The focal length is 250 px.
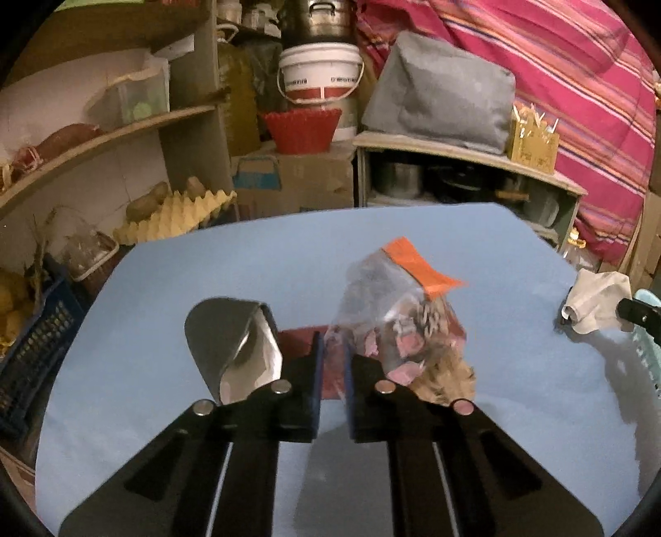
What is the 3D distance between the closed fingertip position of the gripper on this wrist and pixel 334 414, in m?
0.07

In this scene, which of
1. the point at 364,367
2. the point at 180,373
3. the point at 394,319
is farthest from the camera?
the point at 180,373

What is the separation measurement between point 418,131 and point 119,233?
95.5 centimetres

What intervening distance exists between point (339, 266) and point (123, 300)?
0.946 ft

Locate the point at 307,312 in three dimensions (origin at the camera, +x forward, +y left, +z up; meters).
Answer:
(0.232, 0.022, -0.038)

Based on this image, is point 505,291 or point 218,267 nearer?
point 505,291

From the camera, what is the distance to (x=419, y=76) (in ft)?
1.82

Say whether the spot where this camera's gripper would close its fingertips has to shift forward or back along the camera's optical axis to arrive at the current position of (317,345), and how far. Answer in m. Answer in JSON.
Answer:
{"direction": "back", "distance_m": 0.024}

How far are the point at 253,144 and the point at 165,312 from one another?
28.18 inches

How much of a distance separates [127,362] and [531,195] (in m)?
1.08

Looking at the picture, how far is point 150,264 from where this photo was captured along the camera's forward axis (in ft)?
1.02

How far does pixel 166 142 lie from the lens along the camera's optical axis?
23.92 inches

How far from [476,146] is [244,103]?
75.5 cm

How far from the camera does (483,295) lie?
237 mm

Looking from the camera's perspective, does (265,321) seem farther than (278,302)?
No

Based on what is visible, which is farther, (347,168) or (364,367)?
(347,168)

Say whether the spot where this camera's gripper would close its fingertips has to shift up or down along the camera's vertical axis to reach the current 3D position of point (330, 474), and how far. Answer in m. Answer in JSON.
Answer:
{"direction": "down", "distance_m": 0.092}

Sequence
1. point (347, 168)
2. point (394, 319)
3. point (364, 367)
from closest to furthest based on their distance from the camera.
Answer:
point (364, 367), point (394, 319), point (347, 168)

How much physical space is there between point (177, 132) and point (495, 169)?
1.06 m

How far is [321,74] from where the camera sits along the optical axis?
2.144 feet

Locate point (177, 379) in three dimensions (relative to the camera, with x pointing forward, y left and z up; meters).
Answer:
(0.174, 0.131, -0.092)

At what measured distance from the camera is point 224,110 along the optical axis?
0.54 m

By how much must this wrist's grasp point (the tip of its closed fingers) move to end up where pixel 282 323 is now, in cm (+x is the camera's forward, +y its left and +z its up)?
(9.2, 4.4, -1.2)

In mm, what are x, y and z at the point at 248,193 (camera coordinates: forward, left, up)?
(683, 241, 225)

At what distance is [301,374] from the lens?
0.285ft

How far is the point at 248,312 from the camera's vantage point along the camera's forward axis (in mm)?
143

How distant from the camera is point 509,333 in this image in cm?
19.5
